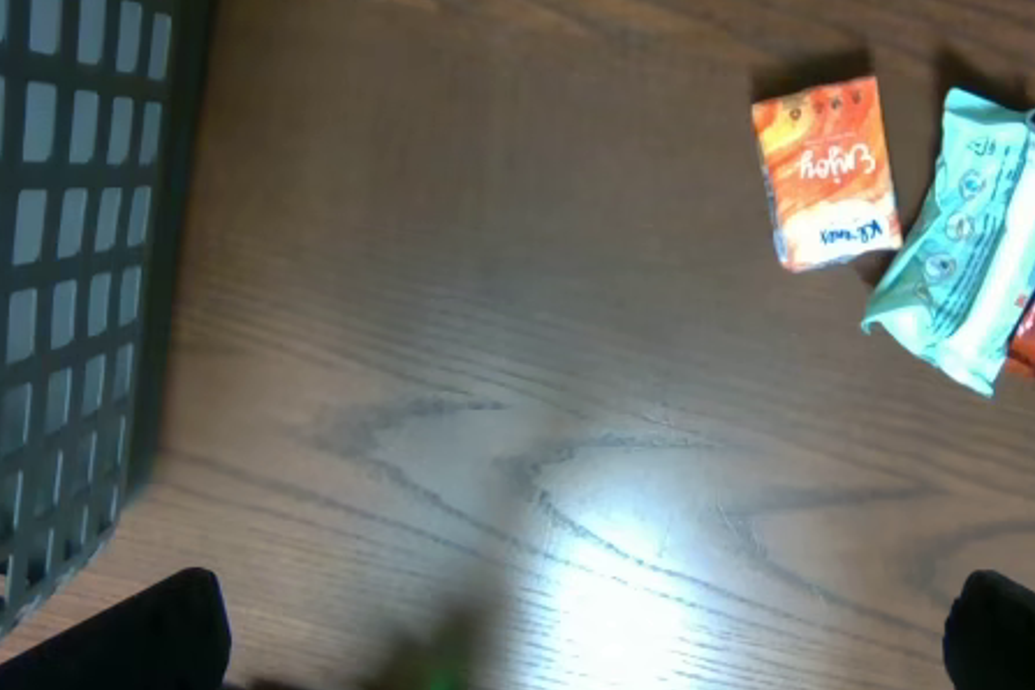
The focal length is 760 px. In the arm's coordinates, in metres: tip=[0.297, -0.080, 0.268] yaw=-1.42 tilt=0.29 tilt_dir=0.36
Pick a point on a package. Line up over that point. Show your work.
Package: pixel (1019, 167)
Going straight down, the gripper lands at: (618, 317)
Gap right in the image ≈ 0.172 m
Gap up in the image ≈ 0.071 m
Image right, in the arm's axes = (cos(yaw), sin(yaw)) = (cos(-1.42), sin(-1.42)) = (0.150, -0.989)
Image up, in the arm's axes = (-sin(yaw), cos(yaw)) = (0.989, 0.150)
Move = gap right * image right + gap up * image up = 0.172 * (0.150, -0.989) + 0.071 * (0.989, 0.150) = (0.096, -0.159) m
Target = tip + move = (0.297, -0.080) + (0.096, -0.159) = (0.393, -0.239) m
Length of the move = sqrt(0.096^2 + (-0.159)^2) = 0.186 m
Already lined up (within 0.02 m)? 0.186 >= 0.02, so no
